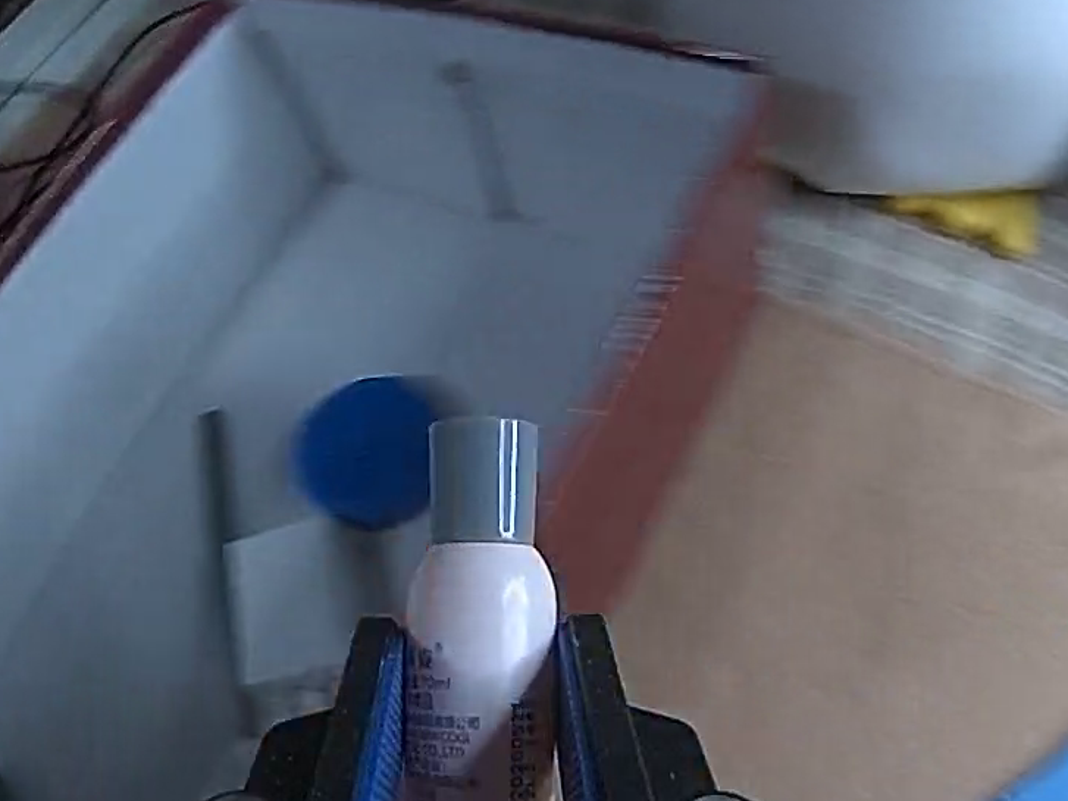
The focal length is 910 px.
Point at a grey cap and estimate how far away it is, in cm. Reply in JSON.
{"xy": [485, 460], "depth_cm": 11.8}
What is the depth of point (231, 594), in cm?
28.6
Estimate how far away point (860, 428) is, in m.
0.264
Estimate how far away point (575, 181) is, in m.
0.291
